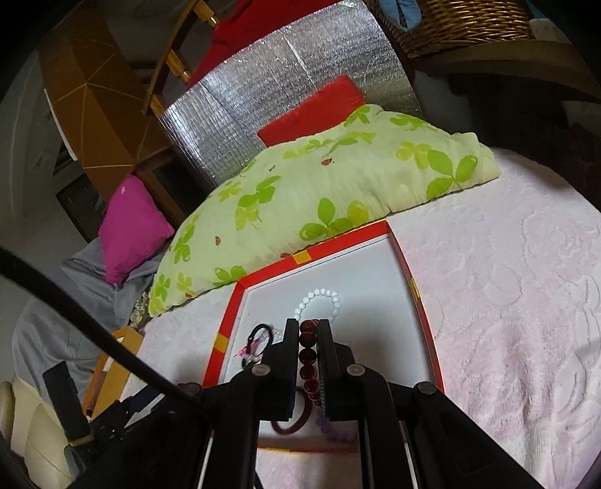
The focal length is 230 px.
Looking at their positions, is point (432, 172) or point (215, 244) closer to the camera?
point (432, 172)

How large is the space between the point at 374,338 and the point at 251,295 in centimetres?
23.2

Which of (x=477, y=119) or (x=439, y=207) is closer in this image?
(x=439, y=207)

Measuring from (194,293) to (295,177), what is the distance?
0.347 metres

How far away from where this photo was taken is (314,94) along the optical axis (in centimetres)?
67.0

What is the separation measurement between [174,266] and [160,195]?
52.5cm

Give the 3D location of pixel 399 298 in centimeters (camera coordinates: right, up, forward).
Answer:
(10.4, -3.7, 23.7)

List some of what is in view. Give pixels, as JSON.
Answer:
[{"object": "dark red bead bracelet", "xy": [309, 361]}]

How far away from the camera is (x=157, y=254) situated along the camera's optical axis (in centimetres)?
76.7

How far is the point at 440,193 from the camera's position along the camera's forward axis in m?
0.312

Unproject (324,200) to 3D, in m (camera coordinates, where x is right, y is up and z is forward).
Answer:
(0.031, 0.102, 0.356)

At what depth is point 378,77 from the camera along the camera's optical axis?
59.6 cm

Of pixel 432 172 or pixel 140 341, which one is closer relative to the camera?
pixel 432 172

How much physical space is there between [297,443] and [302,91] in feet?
3.168

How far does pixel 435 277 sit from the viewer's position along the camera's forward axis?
0.238m

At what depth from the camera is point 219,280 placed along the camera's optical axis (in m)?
0.458

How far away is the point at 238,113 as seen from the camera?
76.1 cm

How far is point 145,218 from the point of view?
0.708 m
